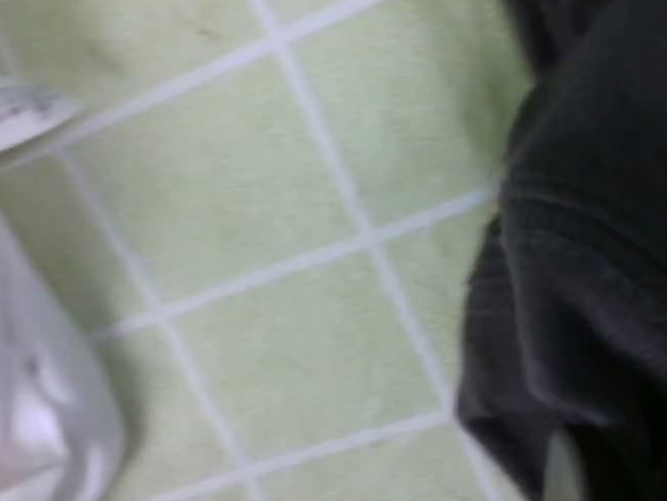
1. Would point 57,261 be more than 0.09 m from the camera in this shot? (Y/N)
Y
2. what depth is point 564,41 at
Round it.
about 0.15 m
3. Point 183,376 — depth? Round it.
about 0.19 m
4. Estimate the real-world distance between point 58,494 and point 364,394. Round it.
about 0.06 m
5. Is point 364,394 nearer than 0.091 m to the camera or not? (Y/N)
N
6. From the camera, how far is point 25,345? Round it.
about 0.17 m
